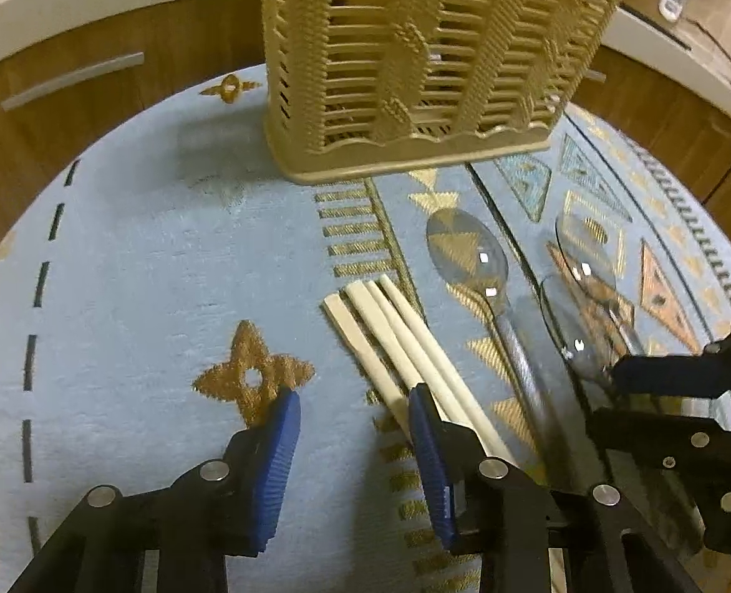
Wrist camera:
Input: Work out how far the basket at pixel [418, 35] is from the camera's viewpoint.
[a] 2.3 inches
[b] 23.8 inches
[c] 5.0 inches
[d] 10.9 inches
Output: [c]
Input: what is distance of the spot at pixel [343, 54] to the camera
[a] 0.6 inches
[b] 1.2 inches
[c] 5.1 inches
[d] 2.5 inches
Output: [c]
Input: Would the chopsticks at pixel [405, 347] be more than 3 inches from the camera in this shot?
[a] No
[b] Yes
Output: [b]
Input: The spot at pixel [443, 390] — depth?
[a] 8.8 inches
[b] 2.0 inches
[c] 5.3 inches
[d] 3.2 inches
Output: [c]
Input: What is the distance between the chopsticks at pixel [405, 347] and the basket at pixel [418, 35], measured point to point?
[a] 9.7 inches
[b] 4.9 inches
[c] 2.5 inches
Output: [b]
Input: Need depth of the spot at pixel [506, 71] from the camera.
[a] 3.2 inches
[b] 1.7 inches
[c] 6.2 inches
Output: [c]
Input: What's the camera depth reading for the spot at pixel [348, 549]?
[a] 17.8 inches
[b] 8.6 inches
[c] 4.2 inches
[d] 36.9 inches
Output: [c]
Input: What depth would a depth sensor at the camera report for the spot at pixel [189, 119]?
[a] 15.7 inches
[b] 30.7 inches
[c] 8.1 inches
Output: [c]
